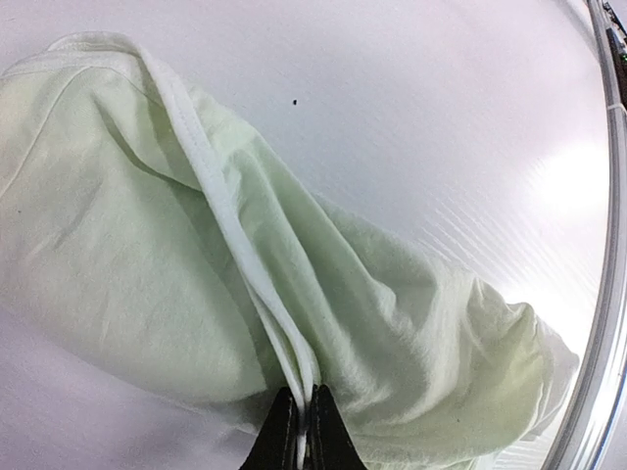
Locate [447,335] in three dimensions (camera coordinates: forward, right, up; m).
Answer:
(0.114, 0.054, -0.040)

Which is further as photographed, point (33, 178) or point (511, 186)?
point (511, 186)

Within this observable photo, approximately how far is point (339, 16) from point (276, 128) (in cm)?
6.6

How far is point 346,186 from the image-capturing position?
11.4 cm

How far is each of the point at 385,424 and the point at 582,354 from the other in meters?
0.185

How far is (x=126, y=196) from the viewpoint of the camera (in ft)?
0.292

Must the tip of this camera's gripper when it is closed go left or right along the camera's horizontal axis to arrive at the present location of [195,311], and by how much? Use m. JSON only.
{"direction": "left", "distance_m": 0.031}

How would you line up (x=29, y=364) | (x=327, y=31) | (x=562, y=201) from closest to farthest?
(x=29, y=364) < (x=327, y=31) < (x=562, y=201)

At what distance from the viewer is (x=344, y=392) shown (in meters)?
0.096

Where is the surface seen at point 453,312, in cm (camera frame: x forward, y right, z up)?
(11.8, 5.8, -3.3)

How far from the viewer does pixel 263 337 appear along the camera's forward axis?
9.5cm

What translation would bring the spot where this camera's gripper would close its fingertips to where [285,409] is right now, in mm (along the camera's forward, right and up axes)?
(-16, -4, 6)

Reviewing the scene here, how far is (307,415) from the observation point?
85mm

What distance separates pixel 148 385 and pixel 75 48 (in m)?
0.114

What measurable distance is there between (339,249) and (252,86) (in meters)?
0.062

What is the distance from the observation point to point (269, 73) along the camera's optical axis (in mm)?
110

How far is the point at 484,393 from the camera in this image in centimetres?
11.9

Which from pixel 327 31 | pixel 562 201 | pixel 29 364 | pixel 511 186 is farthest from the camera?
pixel 562 201

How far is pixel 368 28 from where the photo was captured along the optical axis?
5.06 inches

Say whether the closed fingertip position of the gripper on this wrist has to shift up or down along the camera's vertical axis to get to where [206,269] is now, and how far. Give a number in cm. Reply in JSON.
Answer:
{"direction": "up", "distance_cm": 4.1}

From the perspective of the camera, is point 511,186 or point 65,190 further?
point 511,186

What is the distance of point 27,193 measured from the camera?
77 millimetres

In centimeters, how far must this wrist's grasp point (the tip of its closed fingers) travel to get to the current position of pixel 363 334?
2.8

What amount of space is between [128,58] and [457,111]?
141mm

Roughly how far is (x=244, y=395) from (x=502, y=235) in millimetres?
133

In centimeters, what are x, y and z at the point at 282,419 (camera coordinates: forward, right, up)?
(7.3, -0.5, -4.7)

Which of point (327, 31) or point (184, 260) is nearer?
point (184, 260)
